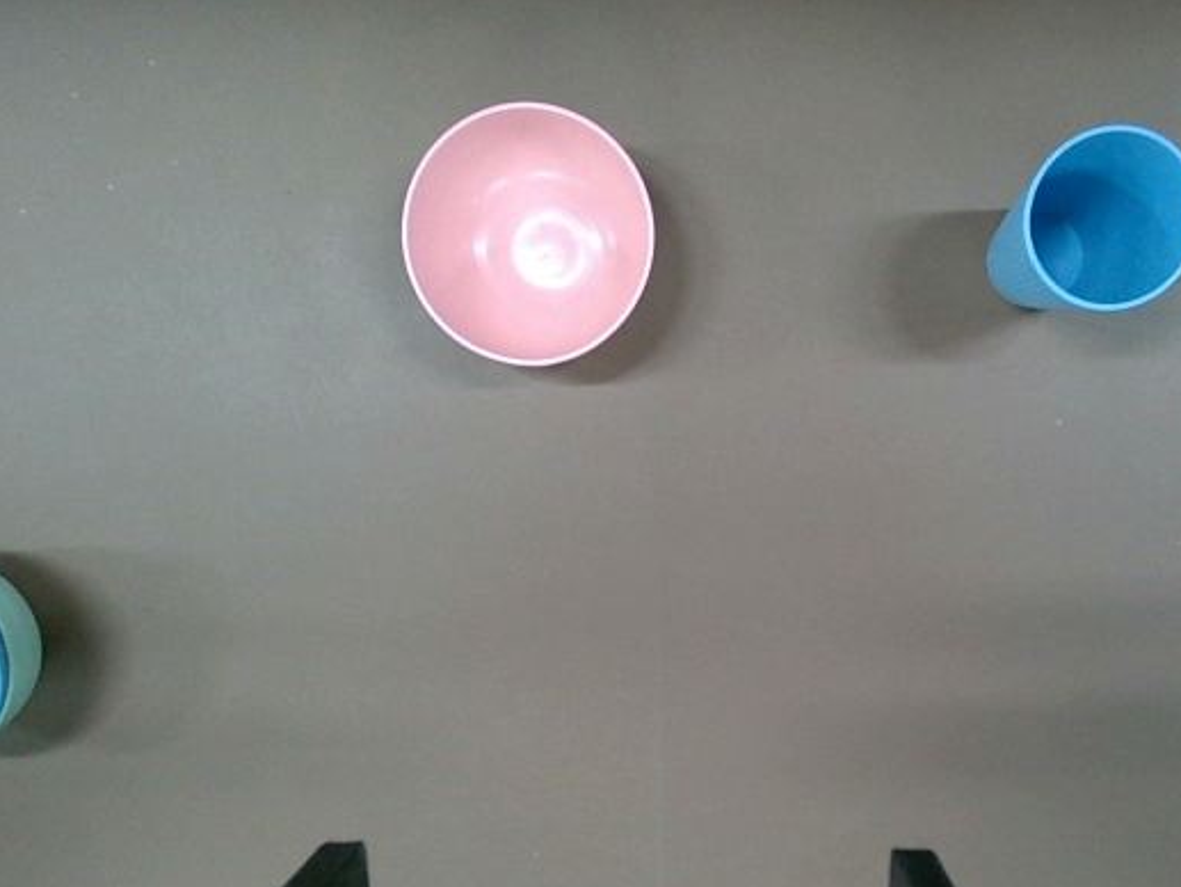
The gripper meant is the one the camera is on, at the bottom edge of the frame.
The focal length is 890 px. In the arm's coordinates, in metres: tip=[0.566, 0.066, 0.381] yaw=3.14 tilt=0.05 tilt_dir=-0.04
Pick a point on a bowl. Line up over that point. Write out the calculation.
Bowl: at (531, 216)
Where the gripper would land: (701, 571)
Offset right in the image ≈ -0.093 m
Offset up in the image ≈ 0.210 m
Image right, in the arm's axes = (cos(yaw), sin(yaw)) = (cos(3.14), sin(3.14)) = (-1.000, 0.002)
Image up, in the arm's axes = (-sin(yaw), cos(yaw)) = (-0.002, -1.000)
Move = offset right × image right + offset up × image up = -0.093 × (-1.000, 0.002) + 0.210 × (-0.002, -1.000) = (0.093, -0.210) m
Goal = tip + move = (0.566, 0.066) + (0.093, -0.210) = (0.659, -0.144) m
Distance to move = √(0.093² + (-0.210)²) = 0.230 m
Already lined up (within 0.02 m)? 0.230 ≥ 0.02, so no
